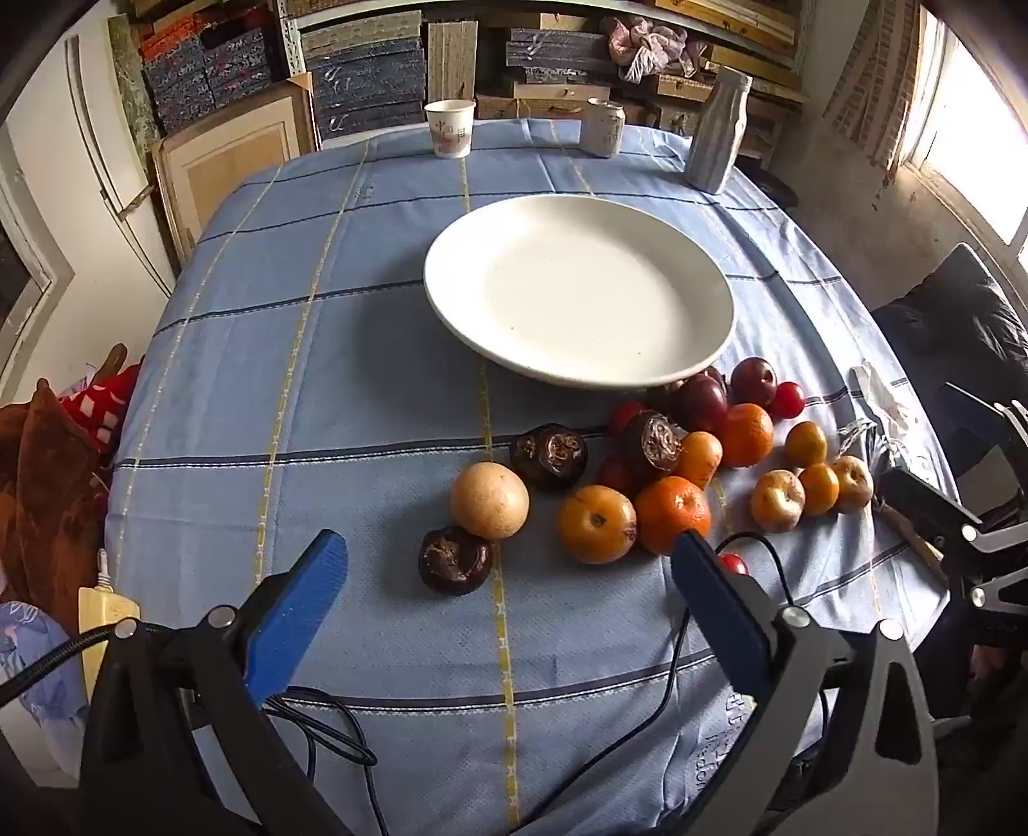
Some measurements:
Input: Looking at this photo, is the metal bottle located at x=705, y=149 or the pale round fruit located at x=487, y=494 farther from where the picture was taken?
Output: the metal bottle
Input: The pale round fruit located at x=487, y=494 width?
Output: 4.4 cm
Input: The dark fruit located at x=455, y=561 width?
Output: 4.0 cm
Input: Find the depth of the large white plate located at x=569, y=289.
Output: 31.9 cm
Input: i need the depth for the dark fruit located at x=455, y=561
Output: 20.3 cm
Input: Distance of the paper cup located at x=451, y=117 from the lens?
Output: 41.7 cm
